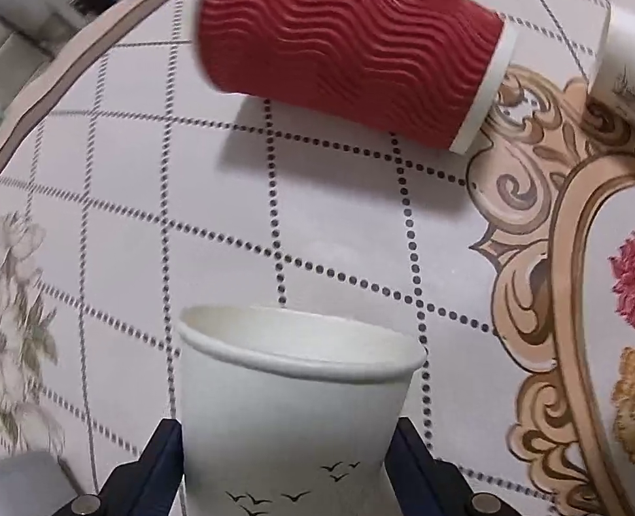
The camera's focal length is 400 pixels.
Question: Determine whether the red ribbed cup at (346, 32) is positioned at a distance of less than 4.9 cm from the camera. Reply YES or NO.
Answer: NO.

